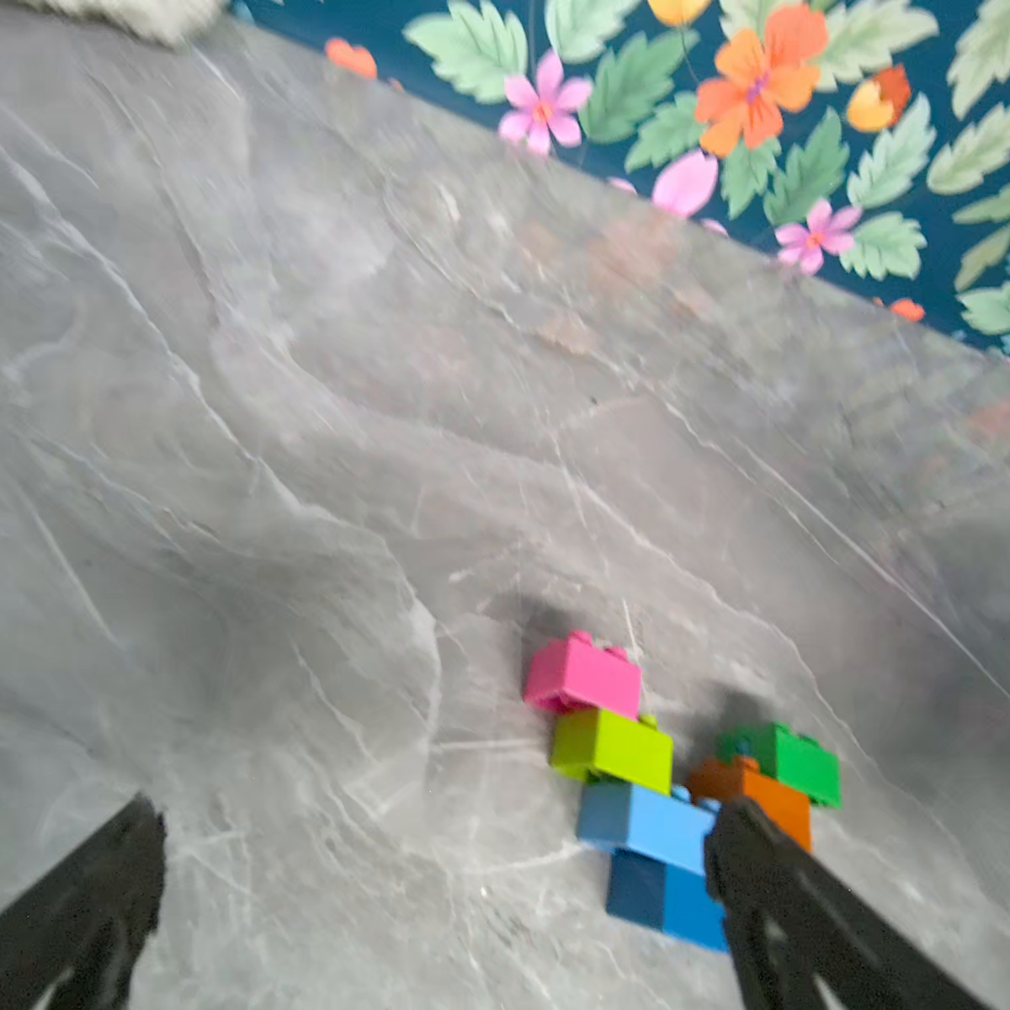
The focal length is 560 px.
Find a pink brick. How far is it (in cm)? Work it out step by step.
Pixel: (579, 675)
Endpoints: (530, 669), (640, 677)
Size in the image = √((640 − 530)² + (677 − 669)²) = 110 px
Actual size ≈ 4.1 cm
Distance = focal length × actual size ÷ size in the image = 560 × 4.1 ÷ 110 = 20.9 cm
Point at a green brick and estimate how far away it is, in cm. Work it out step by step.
Pixel: (607, 745)
Endpoints: (554, 739), (672, 758)
Size in the image = √((672 − 554)² + (758 − 739)²) = 120 px
Actual size ≈ 4.2 cm
Distance = focal length × actual size ÷ size in the image = 560 × 4.2 ÷ 120 = 19.6 cm
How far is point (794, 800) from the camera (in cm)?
21.0
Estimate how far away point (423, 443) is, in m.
0.257
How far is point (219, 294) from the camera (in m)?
0.251
